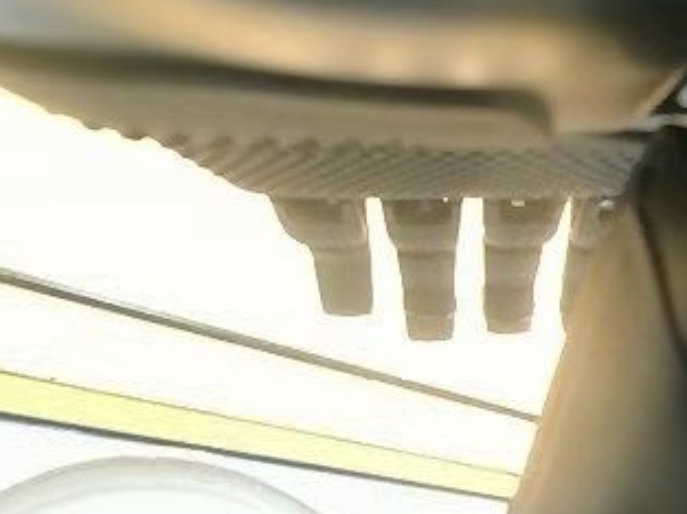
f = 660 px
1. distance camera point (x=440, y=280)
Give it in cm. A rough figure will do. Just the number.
15
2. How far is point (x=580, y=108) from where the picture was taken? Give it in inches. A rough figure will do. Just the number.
2
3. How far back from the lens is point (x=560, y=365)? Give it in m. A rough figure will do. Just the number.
0.06
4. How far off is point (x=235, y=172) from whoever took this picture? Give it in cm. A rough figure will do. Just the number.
9
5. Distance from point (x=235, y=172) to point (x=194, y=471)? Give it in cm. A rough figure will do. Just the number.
24
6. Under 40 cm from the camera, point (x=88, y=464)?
Yes.
